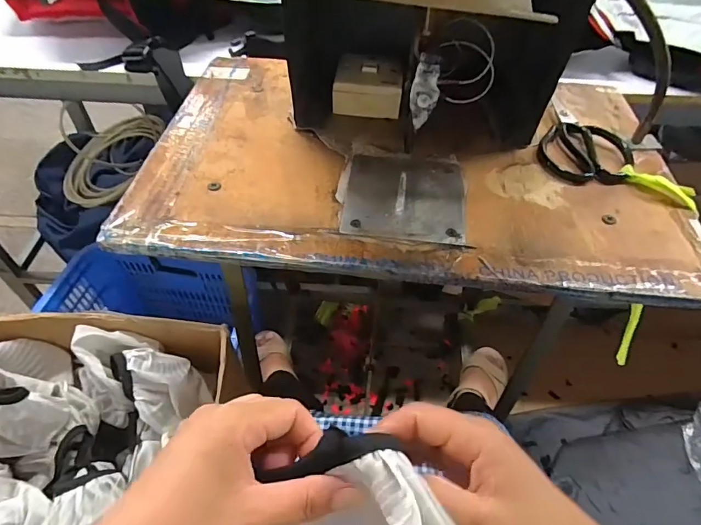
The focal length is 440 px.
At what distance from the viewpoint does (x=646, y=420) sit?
1077mm

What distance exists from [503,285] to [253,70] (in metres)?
0.485

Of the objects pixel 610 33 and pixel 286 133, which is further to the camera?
pixel 610 33

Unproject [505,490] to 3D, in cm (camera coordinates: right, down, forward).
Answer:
(8.1, 11.9, 22.9)

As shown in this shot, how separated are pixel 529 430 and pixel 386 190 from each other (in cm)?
85.1

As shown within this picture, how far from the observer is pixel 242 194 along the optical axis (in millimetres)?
478

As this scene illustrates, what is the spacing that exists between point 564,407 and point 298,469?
1.075 m

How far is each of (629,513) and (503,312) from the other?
512 millimetres

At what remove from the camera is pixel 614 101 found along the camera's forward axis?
2.056 ft

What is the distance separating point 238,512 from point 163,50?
0.707 metres

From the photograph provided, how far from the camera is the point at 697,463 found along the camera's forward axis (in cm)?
100.1

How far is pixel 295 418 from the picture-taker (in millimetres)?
246

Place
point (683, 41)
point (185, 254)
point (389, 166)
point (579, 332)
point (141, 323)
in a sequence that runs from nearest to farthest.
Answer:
point (185, 254), point (389, 166), point (141, 323), point (683, 41), point (579, 332)

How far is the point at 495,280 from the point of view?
1.348ft

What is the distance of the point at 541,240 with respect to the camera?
17.44 inches

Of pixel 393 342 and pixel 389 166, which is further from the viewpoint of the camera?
pixel 393 342

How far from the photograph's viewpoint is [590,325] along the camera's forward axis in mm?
1166

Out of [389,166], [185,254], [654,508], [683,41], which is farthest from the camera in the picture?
[654,508]

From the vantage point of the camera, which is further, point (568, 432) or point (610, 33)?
point (568, 432)

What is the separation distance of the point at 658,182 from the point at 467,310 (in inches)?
24.70

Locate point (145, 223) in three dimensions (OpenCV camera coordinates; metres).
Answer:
(-0.208, -0.040, 0.445)

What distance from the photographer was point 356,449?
9.06 inches

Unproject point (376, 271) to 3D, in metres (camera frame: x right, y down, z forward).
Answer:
(0.024, 0.009, 0.418)
